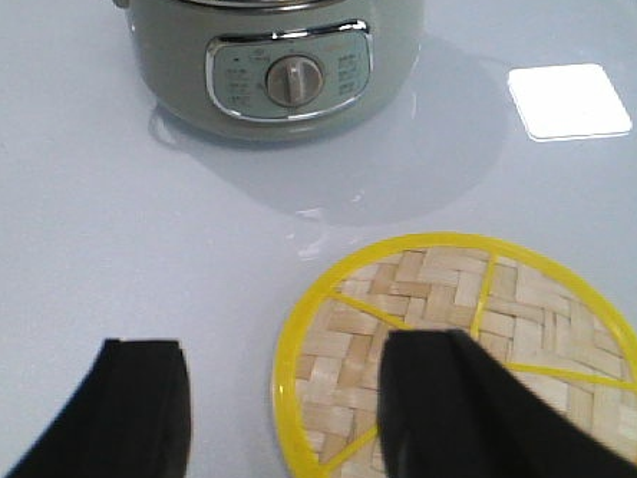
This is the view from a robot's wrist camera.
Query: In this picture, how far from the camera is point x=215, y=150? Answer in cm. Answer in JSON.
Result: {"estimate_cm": 57.2}
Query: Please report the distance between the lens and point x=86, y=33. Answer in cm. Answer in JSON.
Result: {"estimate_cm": 67.2}
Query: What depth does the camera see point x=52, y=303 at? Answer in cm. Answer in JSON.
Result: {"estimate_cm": 47.9}
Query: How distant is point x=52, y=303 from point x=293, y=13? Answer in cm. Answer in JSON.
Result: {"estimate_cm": 25.6}
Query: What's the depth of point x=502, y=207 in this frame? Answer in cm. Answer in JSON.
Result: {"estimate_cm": 53.4}
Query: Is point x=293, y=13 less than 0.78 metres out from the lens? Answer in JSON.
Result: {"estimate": true}
